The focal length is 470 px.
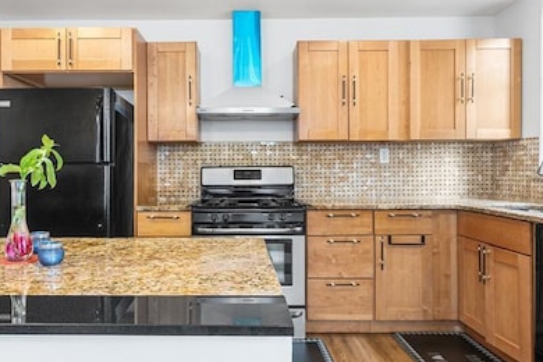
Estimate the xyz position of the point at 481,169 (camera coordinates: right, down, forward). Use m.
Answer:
(1.73, -0.10, 4.02)

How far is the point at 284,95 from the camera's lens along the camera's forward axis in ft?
12.9

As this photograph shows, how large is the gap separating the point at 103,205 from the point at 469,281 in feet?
8.10

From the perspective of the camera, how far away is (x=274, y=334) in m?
0.92

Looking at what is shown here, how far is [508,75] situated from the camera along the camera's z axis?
3.64m

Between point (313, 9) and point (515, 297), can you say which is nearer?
point (515, 297)

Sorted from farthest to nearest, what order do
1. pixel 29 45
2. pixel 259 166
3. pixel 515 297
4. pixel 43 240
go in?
pixel 259 166 > pixel 29 45 > pixel 515 297 > pixel 43 240

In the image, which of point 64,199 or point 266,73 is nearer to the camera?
point 64,199

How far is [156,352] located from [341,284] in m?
2.56

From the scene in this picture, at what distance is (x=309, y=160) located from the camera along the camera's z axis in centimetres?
393

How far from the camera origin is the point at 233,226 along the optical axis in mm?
3304

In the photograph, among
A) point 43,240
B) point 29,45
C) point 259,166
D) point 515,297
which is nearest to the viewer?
point 43,240

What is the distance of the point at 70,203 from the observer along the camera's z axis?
291 centimetres

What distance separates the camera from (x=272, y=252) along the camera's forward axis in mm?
3333

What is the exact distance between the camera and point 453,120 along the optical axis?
3.64 m

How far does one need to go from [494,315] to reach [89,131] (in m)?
2.73

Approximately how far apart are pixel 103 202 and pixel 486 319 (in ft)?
8.22

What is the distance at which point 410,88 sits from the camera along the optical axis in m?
3.60

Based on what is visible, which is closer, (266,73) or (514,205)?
(514,205)

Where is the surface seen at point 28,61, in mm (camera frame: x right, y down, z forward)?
(-1740, -852, 3213)

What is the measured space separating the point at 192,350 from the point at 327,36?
3.39 m

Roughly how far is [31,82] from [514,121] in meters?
3.74

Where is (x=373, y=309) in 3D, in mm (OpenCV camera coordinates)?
(717, 911, 3390)
